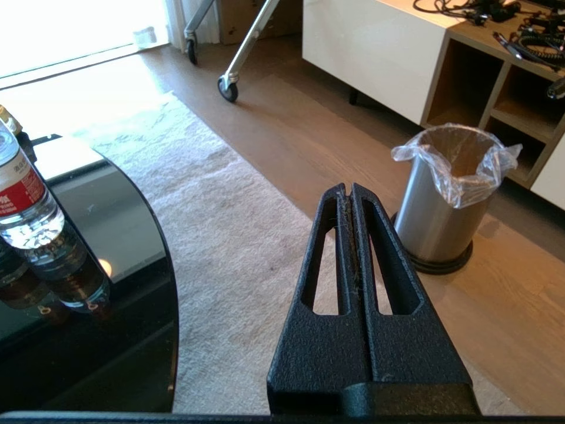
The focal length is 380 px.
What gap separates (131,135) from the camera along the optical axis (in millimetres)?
1427

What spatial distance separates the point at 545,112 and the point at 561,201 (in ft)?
0.784

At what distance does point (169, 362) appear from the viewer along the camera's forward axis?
1.222 ft

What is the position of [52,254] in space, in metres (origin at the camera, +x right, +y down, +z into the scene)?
(-0.264, 0.049, 0.465)

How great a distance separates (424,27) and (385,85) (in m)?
0.254

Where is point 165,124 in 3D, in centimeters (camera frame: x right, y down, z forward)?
(-42.9, -32.0, 146.8)

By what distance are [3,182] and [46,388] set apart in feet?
0.676

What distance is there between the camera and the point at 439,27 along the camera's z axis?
1.035 metres

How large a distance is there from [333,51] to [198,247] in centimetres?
90.6

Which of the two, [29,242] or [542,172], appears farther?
[542,172]

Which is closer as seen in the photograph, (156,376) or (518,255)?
(156,376)

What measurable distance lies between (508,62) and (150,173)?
3.498 ft

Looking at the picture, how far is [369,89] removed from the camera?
1.376m

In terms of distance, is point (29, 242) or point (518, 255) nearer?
point (29, 242)

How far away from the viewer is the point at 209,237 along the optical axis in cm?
108.0

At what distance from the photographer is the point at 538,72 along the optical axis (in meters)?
0.850

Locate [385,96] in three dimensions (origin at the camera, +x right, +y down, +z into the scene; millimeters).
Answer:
(359, -401, 1331)

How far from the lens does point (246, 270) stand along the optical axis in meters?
0.998

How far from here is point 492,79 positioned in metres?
1.248

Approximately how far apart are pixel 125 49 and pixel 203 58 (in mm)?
399

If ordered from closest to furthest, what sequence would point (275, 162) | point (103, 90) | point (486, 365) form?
point (486, 365) → point (275, 162) → point (103, 90)

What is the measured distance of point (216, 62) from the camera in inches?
71.83

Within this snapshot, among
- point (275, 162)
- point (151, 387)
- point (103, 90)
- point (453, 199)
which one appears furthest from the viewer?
point (103, 90)
